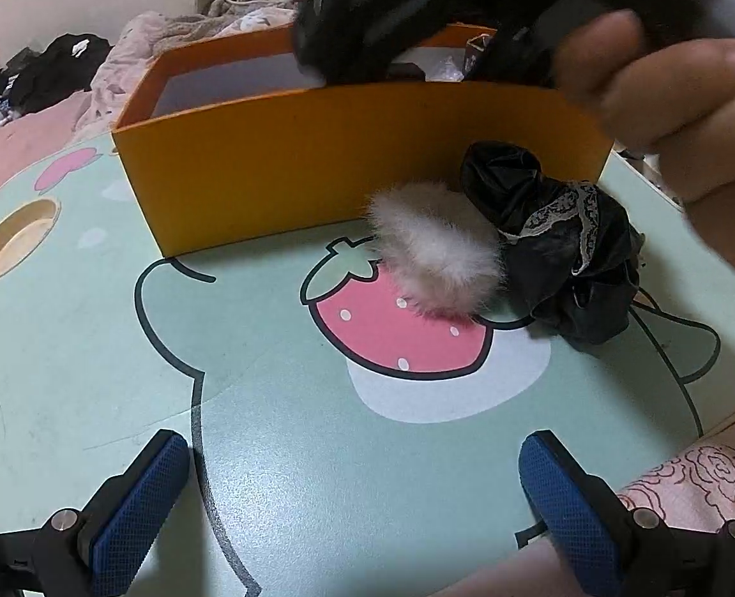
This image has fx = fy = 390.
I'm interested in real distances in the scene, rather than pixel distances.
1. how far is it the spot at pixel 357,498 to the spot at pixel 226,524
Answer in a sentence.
That's roughly 1.6 inches.
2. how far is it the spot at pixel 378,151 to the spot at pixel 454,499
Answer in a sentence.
That's roughly 5.3 inches.
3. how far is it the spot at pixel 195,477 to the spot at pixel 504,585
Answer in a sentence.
That's roughly 3.8 inches.
